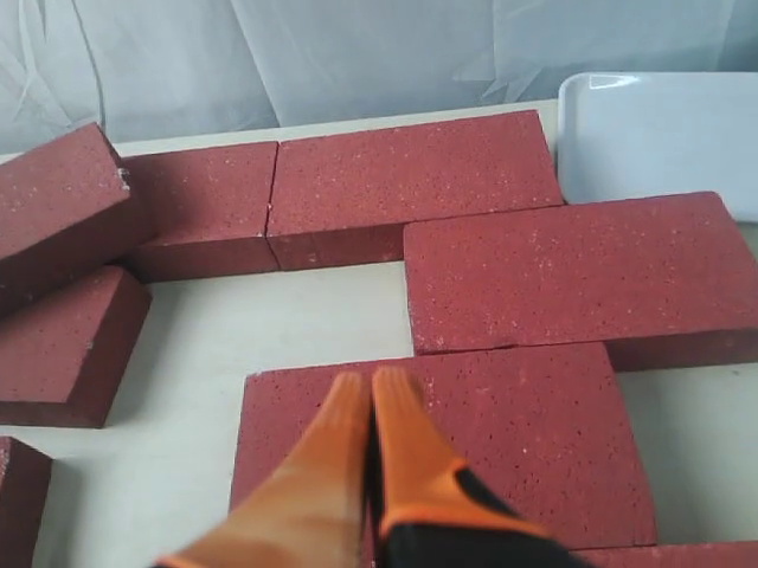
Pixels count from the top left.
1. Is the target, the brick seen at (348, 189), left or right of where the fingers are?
left
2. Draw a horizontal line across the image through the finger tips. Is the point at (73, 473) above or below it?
below
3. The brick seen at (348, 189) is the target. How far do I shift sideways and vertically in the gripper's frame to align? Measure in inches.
0.8 left, 1.8 down
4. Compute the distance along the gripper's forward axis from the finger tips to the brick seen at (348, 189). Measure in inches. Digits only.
14.9
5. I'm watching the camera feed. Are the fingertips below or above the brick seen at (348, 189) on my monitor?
below
